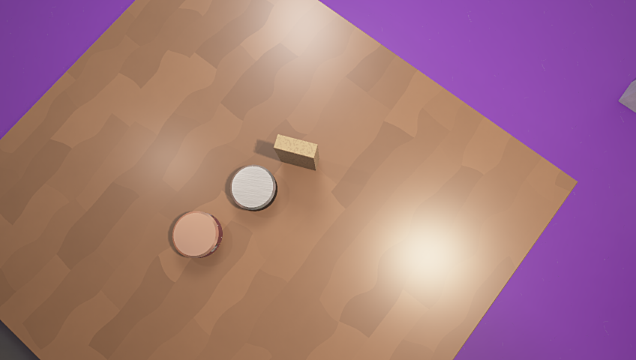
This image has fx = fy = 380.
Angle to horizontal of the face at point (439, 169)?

0 deg

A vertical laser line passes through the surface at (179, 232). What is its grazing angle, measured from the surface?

90 deg

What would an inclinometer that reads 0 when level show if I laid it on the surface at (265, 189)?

0 deg

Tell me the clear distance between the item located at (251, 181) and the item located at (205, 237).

4.9cm

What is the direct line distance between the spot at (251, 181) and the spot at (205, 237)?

12.9cm

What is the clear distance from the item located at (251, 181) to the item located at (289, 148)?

3.0cm

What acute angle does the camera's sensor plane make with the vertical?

79 deg

